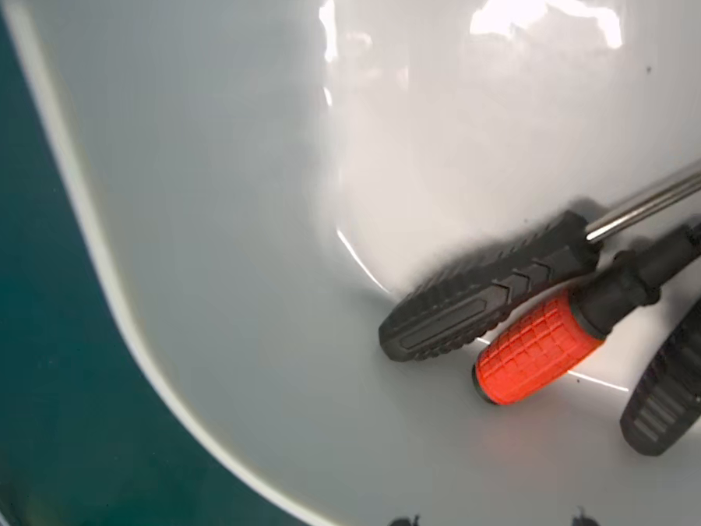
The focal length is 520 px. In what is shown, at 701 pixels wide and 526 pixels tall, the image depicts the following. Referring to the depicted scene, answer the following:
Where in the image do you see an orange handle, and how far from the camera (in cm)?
(535, 350), 13.2 cm

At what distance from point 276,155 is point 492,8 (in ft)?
0.220

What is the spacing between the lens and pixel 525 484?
12.9 cm

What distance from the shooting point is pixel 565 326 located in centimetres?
12.5

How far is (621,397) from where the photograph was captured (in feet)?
0.447

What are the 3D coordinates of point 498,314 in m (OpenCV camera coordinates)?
(0.040, 0.013, 0.135)

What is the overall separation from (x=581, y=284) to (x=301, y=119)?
86 mm

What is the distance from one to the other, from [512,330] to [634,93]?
2.53 inches

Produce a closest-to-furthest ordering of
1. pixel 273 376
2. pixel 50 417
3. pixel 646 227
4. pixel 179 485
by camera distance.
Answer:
pixel 646 227 < pixel 273 376 < pixel 179 485 < pixel 50 417

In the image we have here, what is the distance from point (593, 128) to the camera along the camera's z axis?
0.394ft

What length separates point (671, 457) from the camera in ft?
0.409

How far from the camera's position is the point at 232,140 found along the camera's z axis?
0.144 meters

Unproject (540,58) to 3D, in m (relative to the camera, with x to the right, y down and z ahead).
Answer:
(0.047, -0.047, 0.123)

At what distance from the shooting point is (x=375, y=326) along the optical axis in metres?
0.158

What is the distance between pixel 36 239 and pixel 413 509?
270mm

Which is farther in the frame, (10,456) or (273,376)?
(10,456)

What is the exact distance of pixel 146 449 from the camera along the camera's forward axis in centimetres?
28.7

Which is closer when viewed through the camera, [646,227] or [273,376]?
[646,227]
